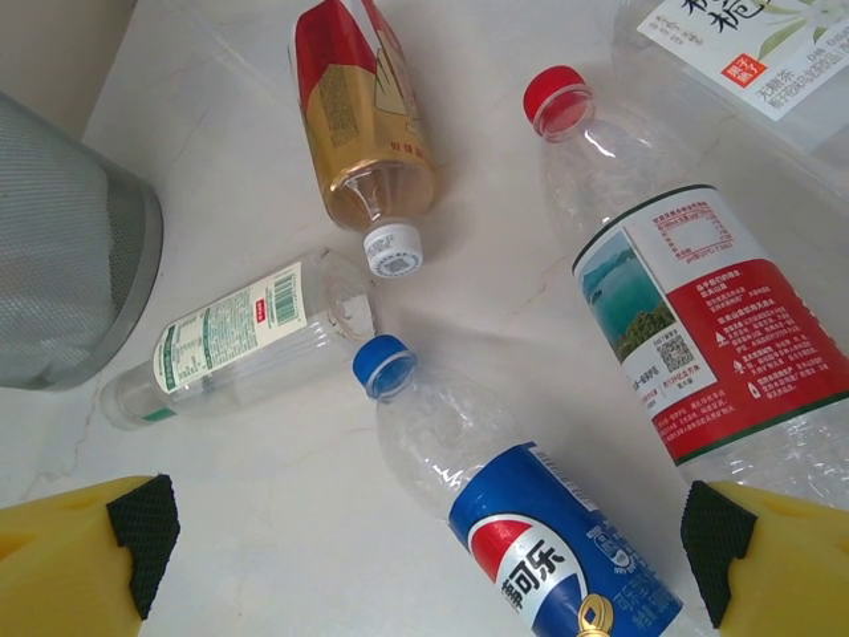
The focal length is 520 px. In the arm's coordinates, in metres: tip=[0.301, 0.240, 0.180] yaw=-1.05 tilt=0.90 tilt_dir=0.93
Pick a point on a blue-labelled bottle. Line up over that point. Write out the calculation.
Blue-labelled bottle: at (551, 551)
Spot straight below the gripper: (567, 503)
Offset right in the image ≈ -0.004 m
Offset up in the image ≈ -0.016 m
Image right, in the arm's axes = (cos(yaw), sin(yaw)) = (cos(-1.05), sin(-1.05)) = (0.498, -0.867)
Image up, in the arm's axes = (-sin(yaw), cos(yaw)) = (0.867, 0.498)
Move = offset right × image right + offset up × image up = -0.004 × (0.498, -0.867) + (-0.016) × (0.867, 0.498) = (-0.016, -0.004) m
New position = tip + move = (0.301, 0.240) + (-0.016, -0.004) = (0.285, 0.236) m
Distance to move = √((-0.016)² + (-0.004)²) = 0.016 m
Lined up already (within 0.02 m)? 0.016 < 0.02, so yes
